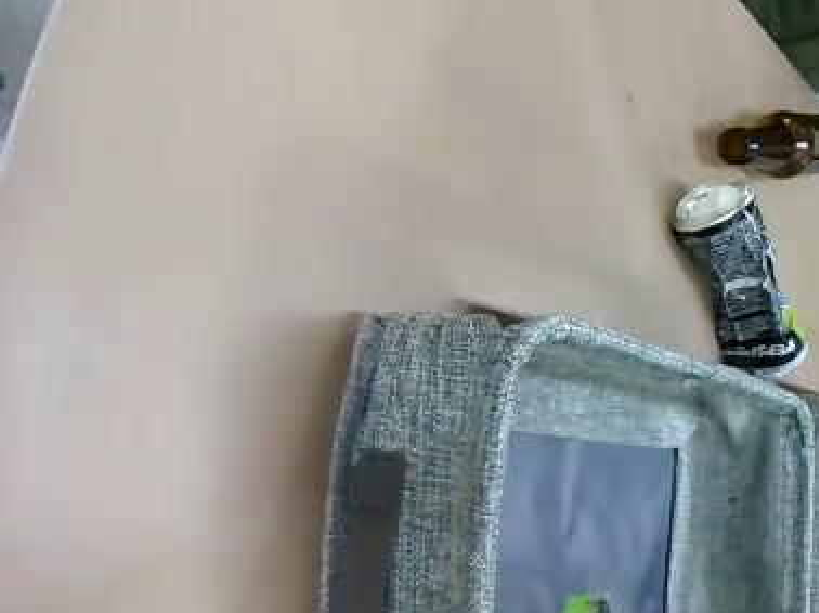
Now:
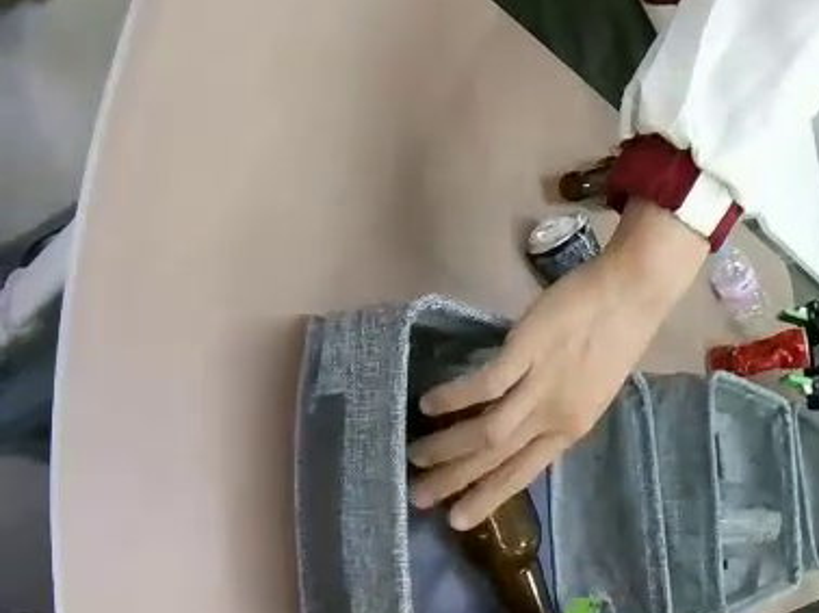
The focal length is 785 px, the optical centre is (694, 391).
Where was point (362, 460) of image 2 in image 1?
[425, 560]
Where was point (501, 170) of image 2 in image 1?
[648, 116]
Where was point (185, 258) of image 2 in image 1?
[170, 224]
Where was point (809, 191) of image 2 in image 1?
out of view
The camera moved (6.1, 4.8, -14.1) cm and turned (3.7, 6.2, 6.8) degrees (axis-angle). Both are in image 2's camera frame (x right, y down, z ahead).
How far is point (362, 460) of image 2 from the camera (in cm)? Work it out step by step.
In image 1: (425, 560)
Lens distortion: too large to triangulate
Estimated depth ≈ 37.2 cm
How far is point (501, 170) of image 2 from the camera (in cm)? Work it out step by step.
In image 1: (648, 116)
Lens distortion: too large to triangulate
Estimated depth ≈ 61.8 cm
